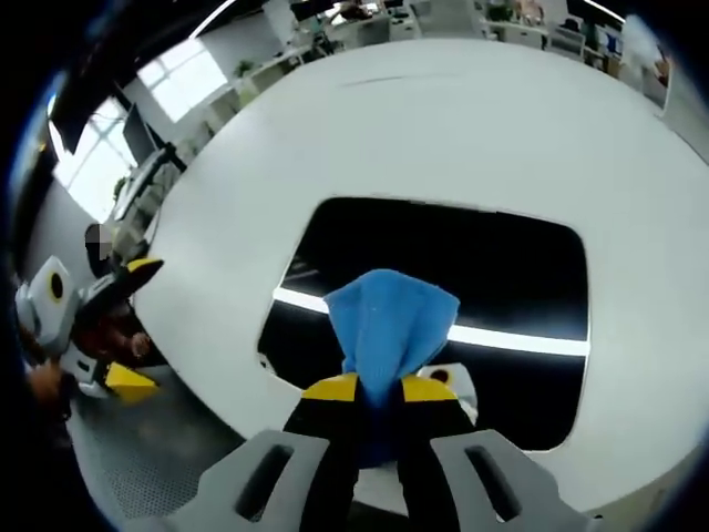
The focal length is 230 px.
Query: Looking at this photo, is the bunched blue microfibre cleaning cloth at pixel [390, 321] or the round white counter at pixel [443, 122] farther from where the picture was taken? Reply in plain English.
Result: The round white counter lies farther out.
Query: From this vantage point, how far off is the spot at [213, 358]? I need it in m. No need to be exact. Reply in plain English.
Result: Close to 0.18 m.
Query: Does the spot at [410, 109] lie farther from the camera than the spot at [322, 317]?
Result: yes
Query: I wonder if the spot at [263, 185] is further away from the camera than the spot at [318, 105].
Result: no
Query: Estimate the distance between the camera and the spot at [387, 147]. I need it in m. No need to be exact. Reply in plain English.
Result: 0.23 m or so.
Query: Tell me how far into the scene the spot at [226, 247] sits, measured from the camera. I need it in m. No need to be exact. Reply in plain English.
Result: About 0.24 m.
Query: Could you work out the distance between the bunched blue microfibre cleaning cloth at pixel [390, 321] and the round white counter at pixel [443, 122]? I need it in m. No need to be exact. Reply in plain English.
Result: About 0.25 m.
